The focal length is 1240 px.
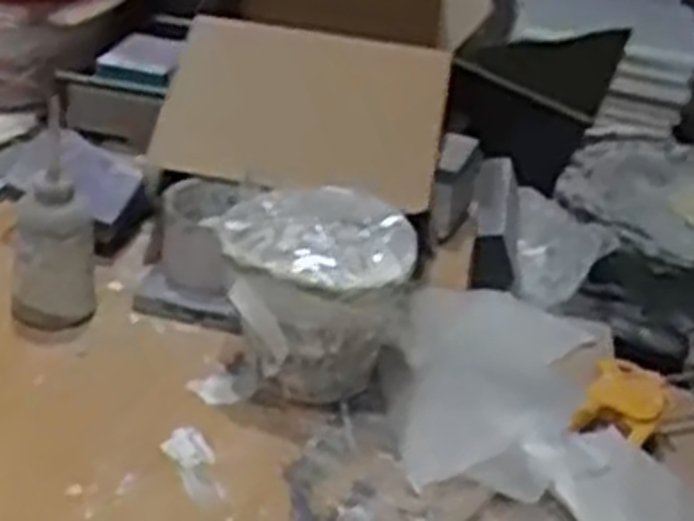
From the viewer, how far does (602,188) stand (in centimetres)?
142.4

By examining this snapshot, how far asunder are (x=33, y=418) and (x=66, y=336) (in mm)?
109

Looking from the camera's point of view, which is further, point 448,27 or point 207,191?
point 448,27

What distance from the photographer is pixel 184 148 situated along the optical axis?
3.620 feet

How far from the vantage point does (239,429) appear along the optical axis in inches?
33.04

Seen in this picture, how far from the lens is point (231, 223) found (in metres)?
0.870

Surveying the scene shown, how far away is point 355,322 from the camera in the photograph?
82.7cm

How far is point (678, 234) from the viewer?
1.394 meters

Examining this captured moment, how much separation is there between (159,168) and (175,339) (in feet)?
0.679

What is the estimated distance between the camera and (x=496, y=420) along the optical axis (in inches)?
32.73

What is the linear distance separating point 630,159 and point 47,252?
30.60 inches

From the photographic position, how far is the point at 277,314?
0.830 meters

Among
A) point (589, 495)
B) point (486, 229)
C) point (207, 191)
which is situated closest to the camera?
point (589, 495)

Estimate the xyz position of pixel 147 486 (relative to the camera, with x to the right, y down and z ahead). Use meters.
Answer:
(-0.125, 0.142, 0.774)

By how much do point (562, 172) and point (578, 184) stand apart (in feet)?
0.151

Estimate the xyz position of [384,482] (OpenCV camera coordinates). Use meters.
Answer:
(0.024, 0.142, 0.801)

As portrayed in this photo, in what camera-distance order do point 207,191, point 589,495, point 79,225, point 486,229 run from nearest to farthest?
1. point 589,495
2. point 79,225
3. point 207,191
4. point 486,229

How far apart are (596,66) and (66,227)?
1.588 meters

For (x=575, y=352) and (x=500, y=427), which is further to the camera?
(x=575, y=352)

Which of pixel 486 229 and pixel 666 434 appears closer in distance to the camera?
pixel 666 434

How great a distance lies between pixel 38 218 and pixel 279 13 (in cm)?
51.2

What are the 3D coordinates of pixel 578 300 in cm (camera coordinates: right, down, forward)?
(24.6, 4.3, 134.5)

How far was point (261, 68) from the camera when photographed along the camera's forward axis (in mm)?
1074
